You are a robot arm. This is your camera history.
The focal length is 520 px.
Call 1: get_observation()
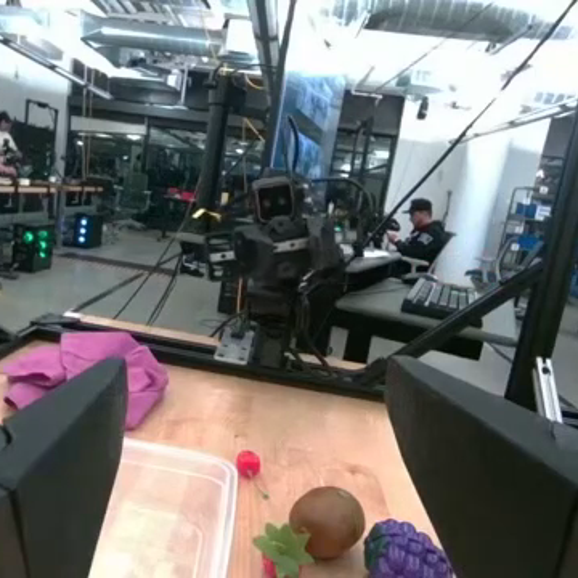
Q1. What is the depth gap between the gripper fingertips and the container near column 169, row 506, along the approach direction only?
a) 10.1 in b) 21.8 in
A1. a

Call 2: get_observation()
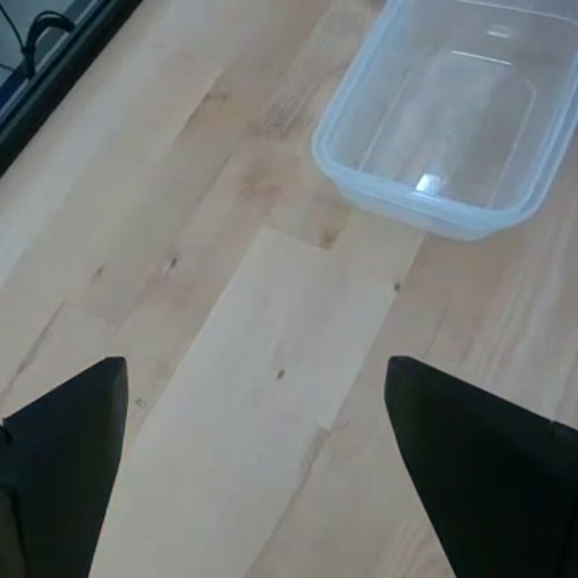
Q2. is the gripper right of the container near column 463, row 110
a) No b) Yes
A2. a

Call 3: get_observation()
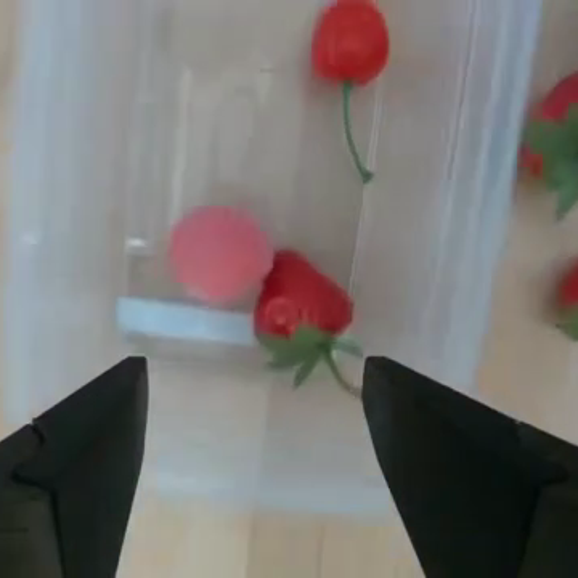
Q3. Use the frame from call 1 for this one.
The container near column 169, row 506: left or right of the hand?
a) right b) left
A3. b

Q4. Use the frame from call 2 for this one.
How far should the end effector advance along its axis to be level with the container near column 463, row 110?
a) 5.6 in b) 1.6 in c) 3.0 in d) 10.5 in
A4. d

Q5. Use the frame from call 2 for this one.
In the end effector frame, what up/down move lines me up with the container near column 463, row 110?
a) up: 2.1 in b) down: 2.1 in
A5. a

